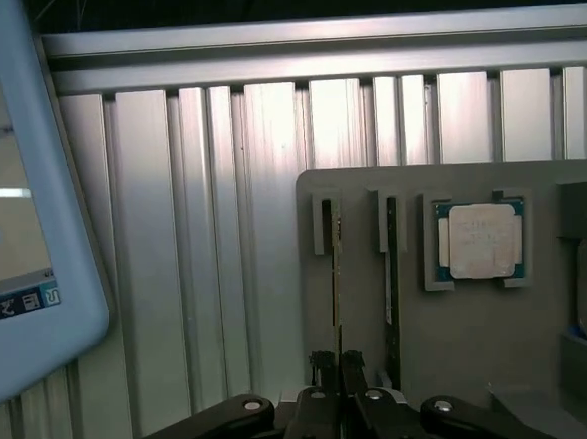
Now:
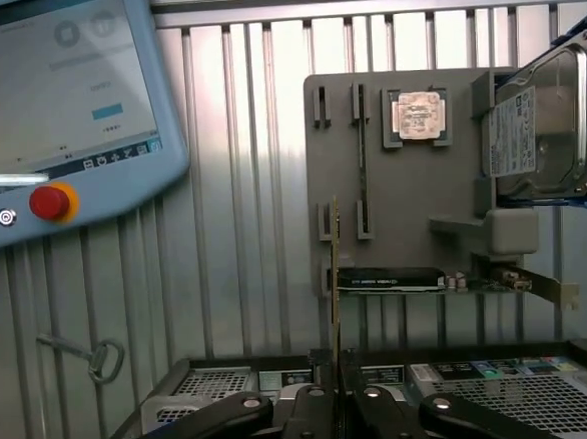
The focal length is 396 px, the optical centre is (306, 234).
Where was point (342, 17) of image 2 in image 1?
[356, 77]
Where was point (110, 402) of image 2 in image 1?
out of view
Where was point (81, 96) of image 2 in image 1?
out of view
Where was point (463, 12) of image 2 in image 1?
[545, 71]
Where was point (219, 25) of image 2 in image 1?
[163, 89]
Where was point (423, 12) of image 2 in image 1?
[483, 71]
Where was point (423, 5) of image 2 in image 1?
[484, 60]
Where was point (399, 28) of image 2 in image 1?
[445, 93]
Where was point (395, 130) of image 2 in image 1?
[443, 264]
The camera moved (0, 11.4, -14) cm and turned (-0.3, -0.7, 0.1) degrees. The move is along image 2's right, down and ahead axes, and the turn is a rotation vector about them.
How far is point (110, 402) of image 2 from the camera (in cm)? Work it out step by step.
Match in image 1: out of view, so can't triangulate
Depth by eye ≈ 40.4 cm
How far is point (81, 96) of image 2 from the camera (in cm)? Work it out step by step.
Match in image 1: out of view, so can't triangulate
Depth by eye ≈ 35.8 cm
